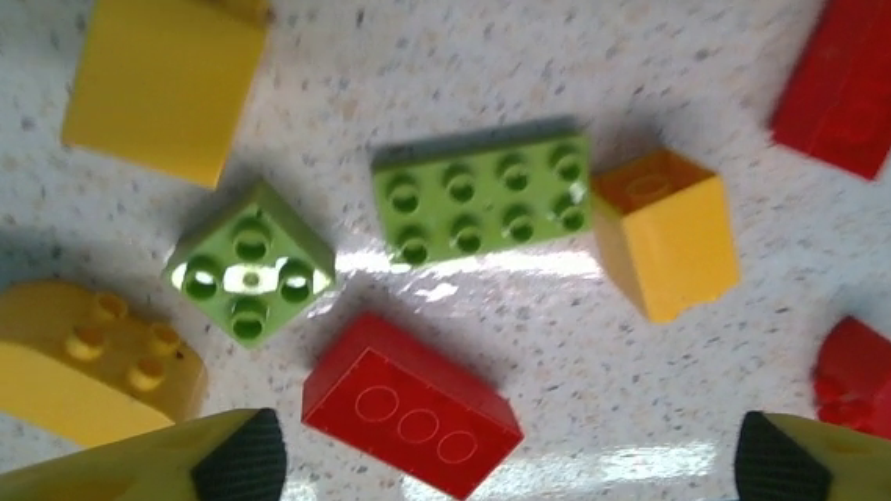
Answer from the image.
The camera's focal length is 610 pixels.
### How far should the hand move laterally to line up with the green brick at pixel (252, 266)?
0.066 m to the left

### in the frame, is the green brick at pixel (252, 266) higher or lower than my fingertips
higher

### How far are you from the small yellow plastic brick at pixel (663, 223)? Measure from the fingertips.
0.095 m

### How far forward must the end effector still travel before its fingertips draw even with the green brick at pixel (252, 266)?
0.065 m

